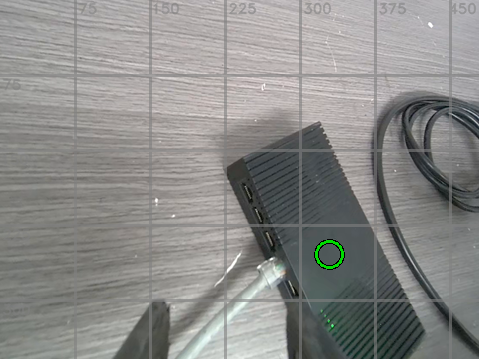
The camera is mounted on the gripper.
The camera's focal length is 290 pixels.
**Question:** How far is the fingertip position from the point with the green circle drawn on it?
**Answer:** Around 9.4 cm, I'd say.

